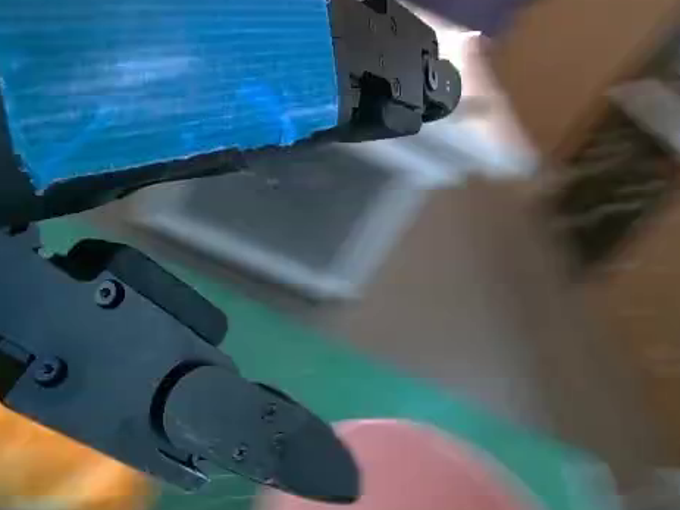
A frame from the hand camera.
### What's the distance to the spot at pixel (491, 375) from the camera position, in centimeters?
186.0 cm

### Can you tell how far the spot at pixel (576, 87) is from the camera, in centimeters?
349.3 cm

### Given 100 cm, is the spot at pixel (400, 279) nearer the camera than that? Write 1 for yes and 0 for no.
0

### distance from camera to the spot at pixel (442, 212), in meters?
2.626 m

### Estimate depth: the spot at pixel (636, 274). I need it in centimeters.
247.4 cm

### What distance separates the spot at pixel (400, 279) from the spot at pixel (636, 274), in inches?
45.9 in

